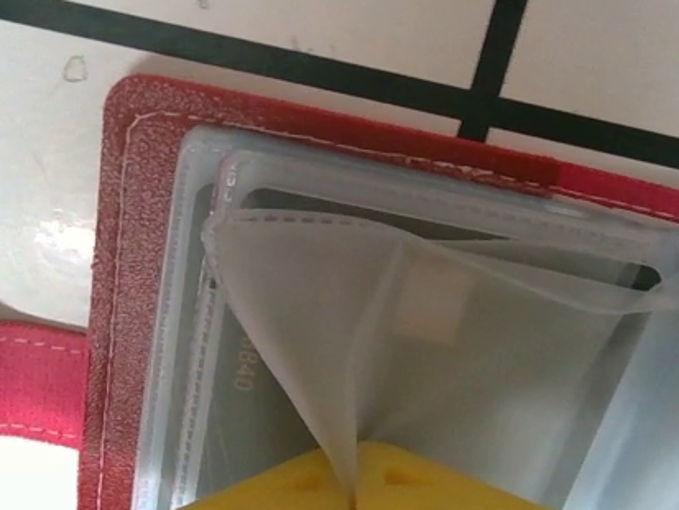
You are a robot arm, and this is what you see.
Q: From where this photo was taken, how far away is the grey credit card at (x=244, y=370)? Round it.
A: 4 inches
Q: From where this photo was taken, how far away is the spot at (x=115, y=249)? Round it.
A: 4 inches
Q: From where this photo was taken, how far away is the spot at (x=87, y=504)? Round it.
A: 4 inches
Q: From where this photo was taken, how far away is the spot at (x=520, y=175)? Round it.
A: 3 inches
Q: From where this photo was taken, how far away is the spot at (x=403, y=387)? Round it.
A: 4 inches
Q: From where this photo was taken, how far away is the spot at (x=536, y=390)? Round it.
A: 4 inches
